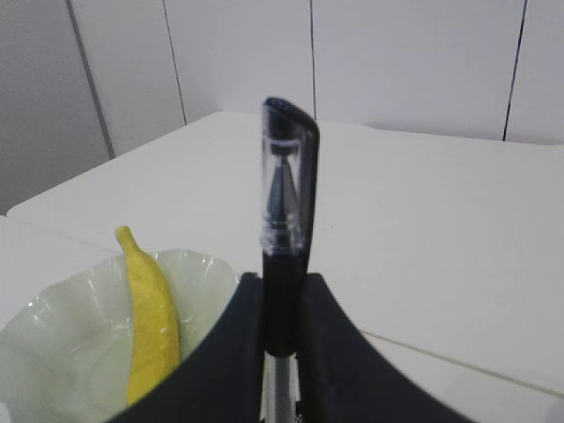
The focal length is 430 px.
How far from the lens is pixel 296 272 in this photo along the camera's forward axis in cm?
10.7

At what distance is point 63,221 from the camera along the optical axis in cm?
67.6

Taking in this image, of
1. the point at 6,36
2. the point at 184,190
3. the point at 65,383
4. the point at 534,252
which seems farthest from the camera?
the point at 6,36

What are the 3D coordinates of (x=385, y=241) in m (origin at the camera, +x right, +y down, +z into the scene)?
(0.129, 0.058, 0.550)

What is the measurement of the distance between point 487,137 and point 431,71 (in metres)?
0.169

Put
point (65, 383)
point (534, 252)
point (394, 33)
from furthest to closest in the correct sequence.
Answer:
1. point (394, 33)
2. point (534, 252)
3. point (65, 383)

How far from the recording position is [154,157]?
90.4 centimetres

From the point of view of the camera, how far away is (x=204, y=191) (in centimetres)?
72.9

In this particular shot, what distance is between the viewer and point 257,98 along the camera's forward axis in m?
1.106

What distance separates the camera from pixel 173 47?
3.918 feet

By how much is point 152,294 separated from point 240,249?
156 millimetres

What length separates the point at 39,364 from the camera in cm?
37.6

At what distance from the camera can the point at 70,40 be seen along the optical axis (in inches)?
55.32

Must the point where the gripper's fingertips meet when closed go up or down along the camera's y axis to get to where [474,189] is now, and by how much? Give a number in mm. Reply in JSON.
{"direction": "up", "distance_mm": 33}

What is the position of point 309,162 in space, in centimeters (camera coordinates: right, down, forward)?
(0.6, -0.7, 9.8)

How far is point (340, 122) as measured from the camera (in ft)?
3.308

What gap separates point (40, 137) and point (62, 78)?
0.671 feet

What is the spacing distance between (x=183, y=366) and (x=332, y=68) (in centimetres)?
94.4

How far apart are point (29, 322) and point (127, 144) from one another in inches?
48.07

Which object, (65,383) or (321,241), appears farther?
(321,241)

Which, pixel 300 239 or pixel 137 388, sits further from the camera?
pixel 137 388

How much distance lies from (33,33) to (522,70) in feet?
4.338

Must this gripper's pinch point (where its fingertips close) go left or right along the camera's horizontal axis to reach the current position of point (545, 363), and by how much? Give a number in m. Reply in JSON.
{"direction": "right", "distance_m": 0.220}

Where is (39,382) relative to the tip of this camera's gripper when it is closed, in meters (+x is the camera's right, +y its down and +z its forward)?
(-0.203, 0.131, 0.243)

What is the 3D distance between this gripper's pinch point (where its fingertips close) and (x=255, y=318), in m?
0.030

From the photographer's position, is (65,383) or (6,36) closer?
(65,383)

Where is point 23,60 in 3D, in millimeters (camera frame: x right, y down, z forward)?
(-780, -404, 1305)
